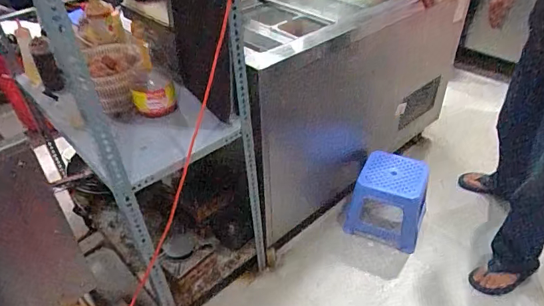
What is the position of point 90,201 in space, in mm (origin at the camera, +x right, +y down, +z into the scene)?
(-727, 195, 1676)

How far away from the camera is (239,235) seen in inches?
59.67

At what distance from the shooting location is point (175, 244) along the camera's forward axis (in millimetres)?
1394

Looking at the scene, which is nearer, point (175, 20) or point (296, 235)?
point (175, 20)

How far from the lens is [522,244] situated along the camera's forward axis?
1.53 metres

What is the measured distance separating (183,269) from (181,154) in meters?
0.45

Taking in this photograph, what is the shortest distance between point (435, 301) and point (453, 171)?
2.337ft

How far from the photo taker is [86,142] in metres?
1.11

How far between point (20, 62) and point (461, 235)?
1.70 metres

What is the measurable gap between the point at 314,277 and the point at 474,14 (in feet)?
4.85

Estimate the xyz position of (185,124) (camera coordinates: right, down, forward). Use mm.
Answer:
(-250, -84, 1216)

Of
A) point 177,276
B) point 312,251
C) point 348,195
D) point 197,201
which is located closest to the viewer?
point 177,276

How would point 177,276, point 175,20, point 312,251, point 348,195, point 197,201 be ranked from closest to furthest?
point 175,20, point 177,276, point 197,201, point 312,251, point 348,195

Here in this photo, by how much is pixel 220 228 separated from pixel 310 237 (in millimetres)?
381

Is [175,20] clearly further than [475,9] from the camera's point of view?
No

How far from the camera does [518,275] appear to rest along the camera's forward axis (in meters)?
1.48

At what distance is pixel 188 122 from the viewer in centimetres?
121.9

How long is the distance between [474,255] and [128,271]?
4.161 feet

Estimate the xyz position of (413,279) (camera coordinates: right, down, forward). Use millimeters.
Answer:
(519, 461, 1532)

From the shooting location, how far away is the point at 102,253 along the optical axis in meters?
1.58

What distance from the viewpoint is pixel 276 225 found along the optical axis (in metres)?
1.61

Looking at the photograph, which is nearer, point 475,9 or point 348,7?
point 348,7

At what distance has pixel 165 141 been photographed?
112.6 cm
